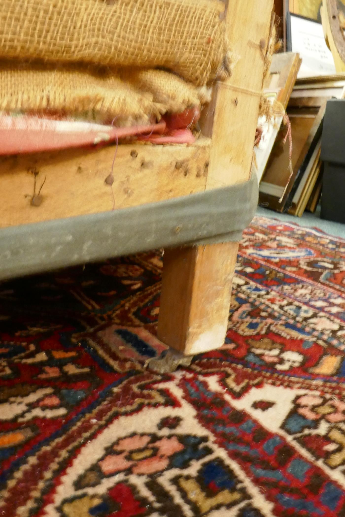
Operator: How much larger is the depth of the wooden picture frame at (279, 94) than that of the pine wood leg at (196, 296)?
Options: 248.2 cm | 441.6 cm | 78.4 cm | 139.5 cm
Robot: 78.4 cm
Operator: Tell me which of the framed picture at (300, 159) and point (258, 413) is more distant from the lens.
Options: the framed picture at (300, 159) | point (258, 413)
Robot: the framed picture at (300, 159)
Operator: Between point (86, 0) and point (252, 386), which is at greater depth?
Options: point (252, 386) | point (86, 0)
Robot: point (252, 386)
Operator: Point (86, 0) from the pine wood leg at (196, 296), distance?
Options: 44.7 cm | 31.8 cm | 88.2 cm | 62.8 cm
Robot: 31.8 cm
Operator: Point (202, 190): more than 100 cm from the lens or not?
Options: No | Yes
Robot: No
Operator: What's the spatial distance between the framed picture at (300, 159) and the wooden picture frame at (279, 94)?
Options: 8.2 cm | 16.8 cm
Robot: 16.8 cm
